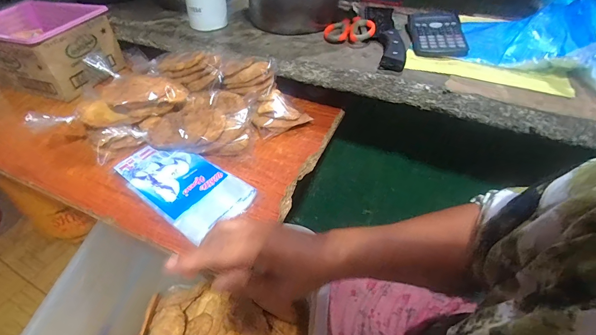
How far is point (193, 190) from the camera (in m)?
0.442
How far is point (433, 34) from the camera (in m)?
0.537
